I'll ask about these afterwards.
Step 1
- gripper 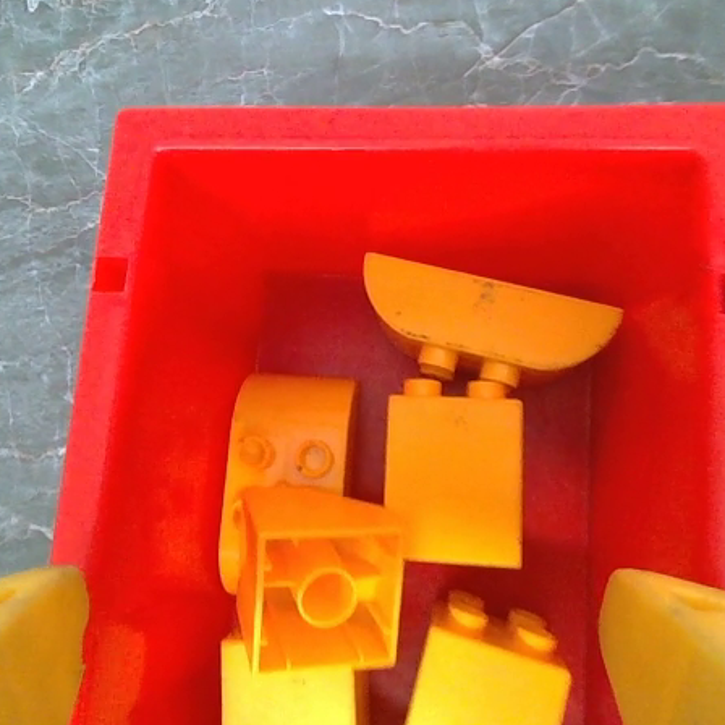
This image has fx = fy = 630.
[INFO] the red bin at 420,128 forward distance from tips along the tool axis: 0.055 m
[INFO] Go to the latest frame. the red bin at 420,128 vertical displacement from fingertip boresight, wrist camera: 0.060 m up
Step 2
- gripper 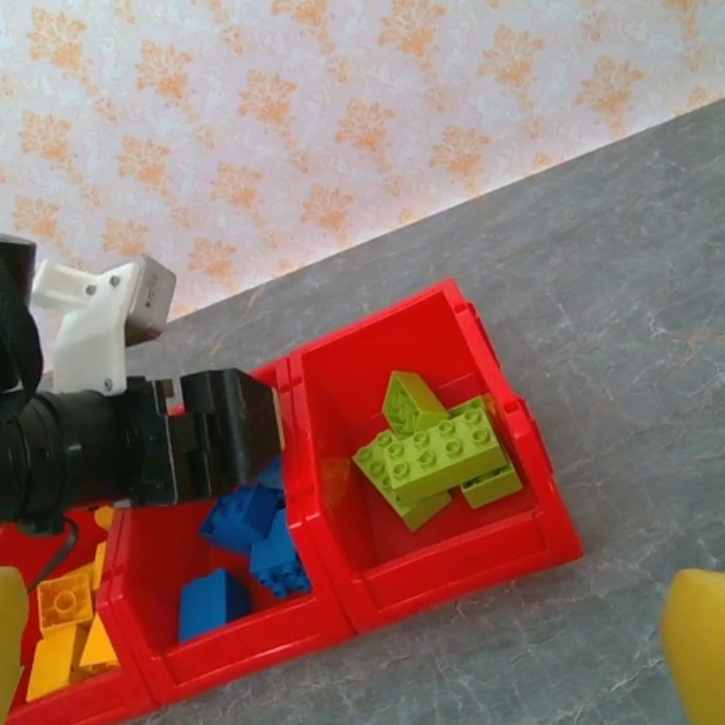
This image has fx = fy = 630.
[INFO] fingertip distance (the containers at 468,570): 0.236 m
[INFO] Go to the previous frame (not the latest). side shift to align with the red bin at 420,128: 0.013 m right
